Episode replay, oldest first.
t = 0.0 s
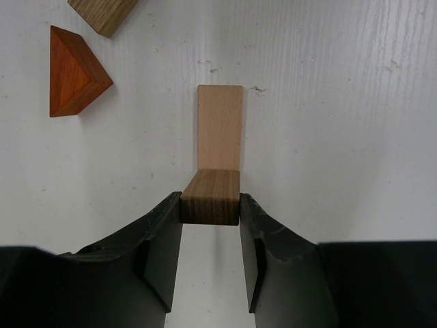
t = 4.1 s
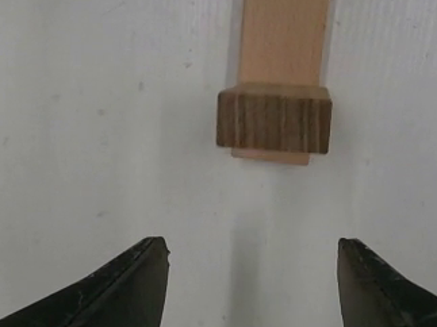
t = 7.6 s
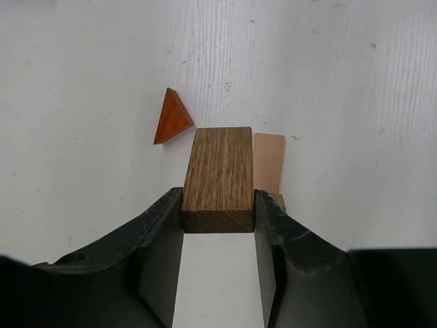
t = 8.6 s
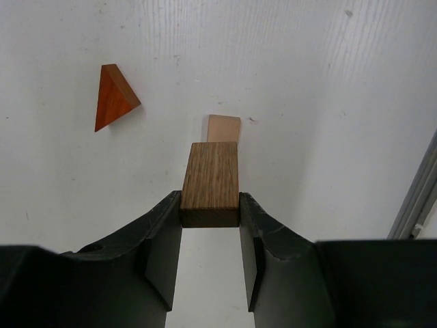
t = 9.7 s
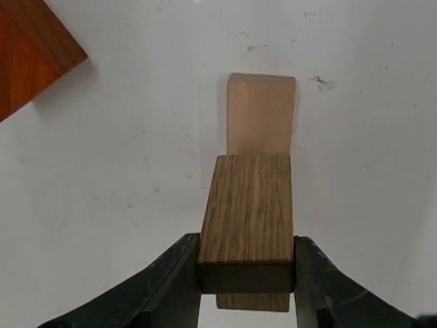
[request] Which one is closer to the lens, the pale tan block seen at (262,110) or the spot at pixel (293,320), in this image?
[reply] The pale tan block seen at (262,110)
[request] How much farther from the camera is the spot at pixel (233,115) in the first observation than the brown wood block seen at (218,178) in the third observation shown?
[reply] 35mm
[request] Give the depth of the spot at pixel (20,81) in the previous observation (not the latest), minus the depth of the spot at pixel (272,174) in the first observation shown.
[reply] 48mm
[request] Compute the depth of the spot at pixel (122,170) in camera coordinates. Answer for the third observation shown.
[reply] 370mm
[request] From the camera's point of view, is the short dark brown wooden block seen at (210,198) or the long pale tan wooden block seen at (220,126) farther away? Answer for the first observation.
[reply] The long pale tan wooden block
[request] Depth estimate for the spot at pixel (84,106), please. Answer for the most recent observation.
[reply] 223mm
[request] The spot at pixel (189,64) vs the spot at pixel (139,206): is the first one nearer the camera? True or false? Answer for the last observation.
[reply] True
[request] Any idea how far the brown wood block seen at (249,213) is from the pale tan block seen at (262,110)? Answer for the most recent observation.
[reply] 64mm
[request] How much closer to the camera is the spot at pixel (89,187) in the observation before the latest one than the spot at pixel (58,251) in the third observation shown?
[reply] 99mm
